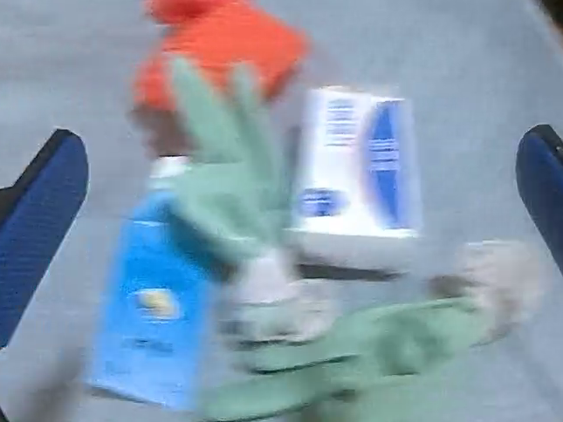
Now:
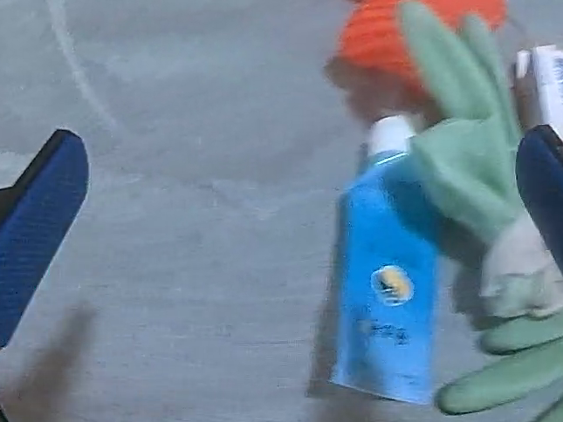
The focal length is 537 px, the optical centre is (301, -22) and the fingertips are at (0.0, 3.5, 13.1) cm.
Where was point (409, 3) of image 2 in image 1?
[176, 58]
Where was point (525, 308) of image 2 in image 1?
[276, 334]
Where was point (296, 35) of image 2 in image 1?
[116, 78]
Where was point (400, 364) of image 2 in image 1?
[164, 374]
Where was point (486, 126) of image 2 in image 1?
[238, 169]
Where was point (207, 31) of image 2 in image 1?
[41, 78]
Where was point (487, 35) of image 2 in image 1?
[249, 84]
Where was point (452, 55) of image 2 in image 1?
[209, 105]
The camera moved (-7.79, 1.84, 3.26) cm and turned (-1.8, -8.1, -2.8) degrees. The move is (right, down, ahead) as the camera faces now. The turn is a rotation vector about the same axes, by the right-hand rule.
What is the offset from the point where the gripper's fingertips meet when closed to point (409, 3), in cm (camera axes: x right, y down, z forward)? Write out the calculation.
Same point in image 1: (176, 58)
Lens distortion: small
Without the rotation = (176, 58) rotated by (1.8, 8.1, 2.8) degrees = (251, 35)
Shift in x = 251 - 409 = -158 px
Pixels from centre = 251 - 301 = -50 px
Depth = (focal length × move right - pixels from centre × move ahead) / shift = (537 × (-7.79) - (-50) × 3.26) / (-158) = (-4183.23 - (-163)) / (-158) = -4020.23 / (-158) = 25.4 cm
Right of the camera = (x - centre x) × depth / focal length = (409 - 301) × 25.4 / 537 = 5.1 cm
Down from the camera = (y - centre y) × depth / focal length = (3 - (-22)) × 25.4 / 537 = 1.2 cm
Offset = (right, down, depth) - fingertips = (5.1, 1.2, 25.4) - (0.0, 3.5, 13.1) = (5.1, -2.3, 12.3) cm
Would the fingertips close on that exact spot? no
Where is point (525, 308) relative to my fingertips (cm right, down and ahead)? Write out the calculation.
Same point in image 1: (276, 334)
Lens distortion: too large to triangulate
Estimated depth ≈ 16.9 cm
Right of the camera ≈ 8.9 cm
Down from the camera ≈ 13.1 cm
Offset = (right, down, depth) - fingertips = (8.9, 13.1, 16.9) - (0.0, 3.5, 13.1) = (8.9, 9.6, 3.8) cm
Would the fingertips close on that exact spot? no
